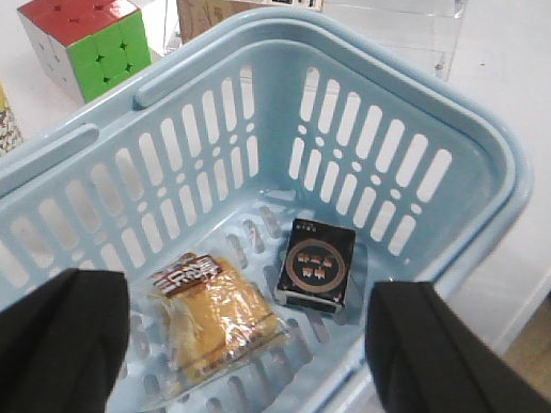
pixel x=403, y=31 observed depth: 64.9 cm.
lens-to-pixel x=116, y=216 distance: 38.0 cm.
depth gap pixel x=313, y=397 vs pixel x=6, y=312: 14.8 cm.
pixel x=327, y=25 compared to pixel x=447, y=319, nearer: Pixel x=447, y=319.
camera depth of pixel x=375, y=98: 36.0 cm.
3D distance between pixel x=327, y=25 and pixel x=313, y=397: 24.7 cm.
